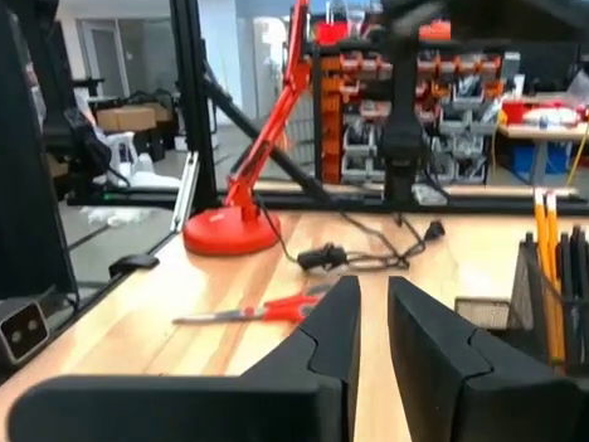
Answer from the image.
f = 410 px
What's the camera depth reading for the point at (113, 48)?
1. 2.984 m
2. 4.791 m
Answer: 2
What's the camera depth reading for the point at (480, 350)?
1. 0.137 m
2. 0.298 m
3. 0.063 m
Answer: 3
What's the camera depth reading for the point at (395, 344)?
1. 0.013 m
2. 0.093 m
3. 0.025 m
4. 0.049 m
Answer: 2
What's the camera depth reading for the point at (214, 353)?
1. 0.386 m
2. 0.266 m
3. 0.183 m
4. 0.126 m
Answer: 1
